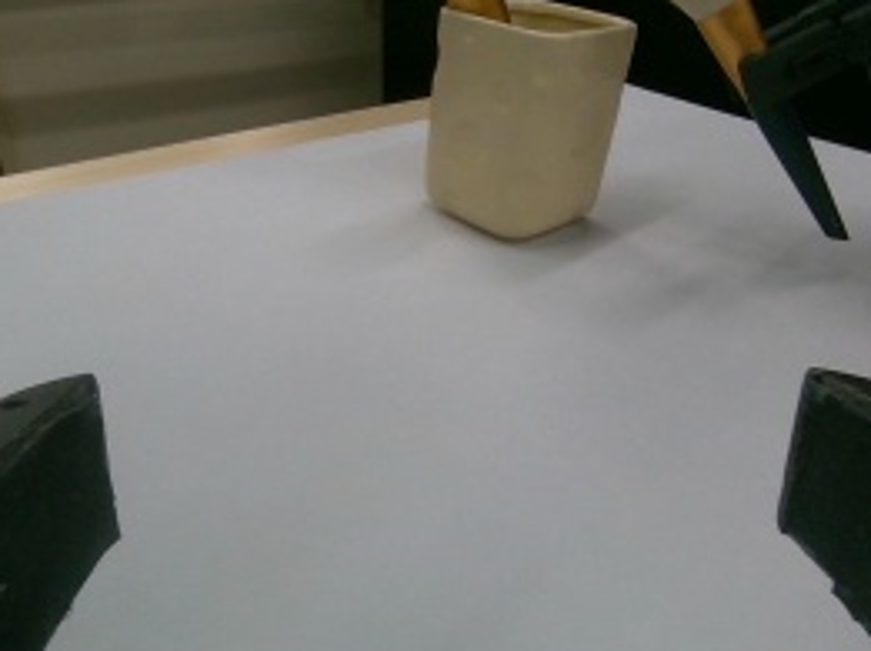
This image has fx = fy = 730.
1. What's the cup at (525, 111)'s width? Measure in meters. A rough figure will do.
about 0.10 meters
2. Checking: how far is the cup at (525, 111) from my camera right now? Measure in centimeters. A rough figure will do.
about 35 centimeters
